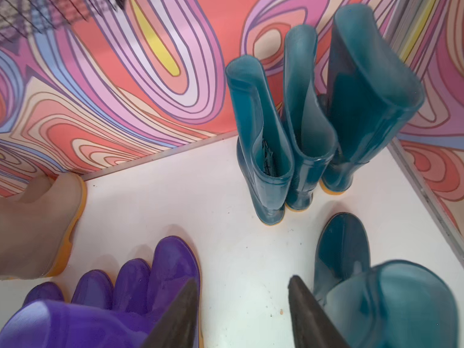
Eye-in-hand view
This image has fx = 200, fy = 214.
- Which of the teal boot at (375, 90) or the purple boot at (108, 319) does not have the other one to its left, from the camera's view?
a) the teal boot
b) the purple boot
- b) the purple boot
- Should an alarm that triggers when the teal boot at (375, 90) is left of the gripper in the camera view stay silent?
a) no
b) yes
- b) yes
